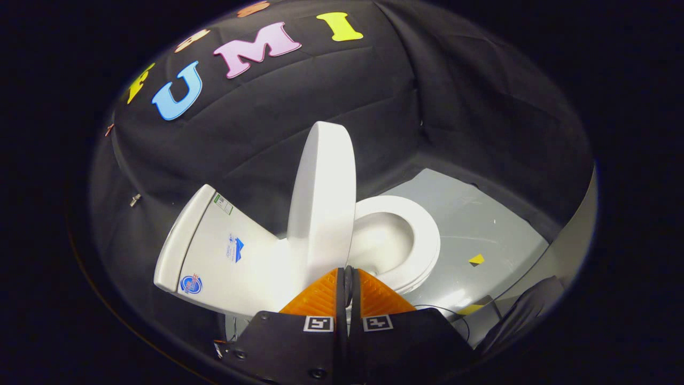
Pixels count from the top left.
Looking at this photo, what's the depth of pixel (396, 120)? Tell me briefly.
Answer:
The camera is 38.1 inches from pixel (396, 120).
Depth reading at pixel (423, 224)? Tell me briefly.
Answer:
Looks like 17.9 inches.
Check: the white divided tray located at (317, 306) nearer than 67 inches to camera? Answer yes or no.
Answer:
There isn't a white divided tray in this view.
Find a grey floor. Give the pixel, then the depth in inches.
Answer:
(481, 213), 34.0 inches
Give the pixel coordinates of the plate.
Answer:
I don't see any plate in this image.
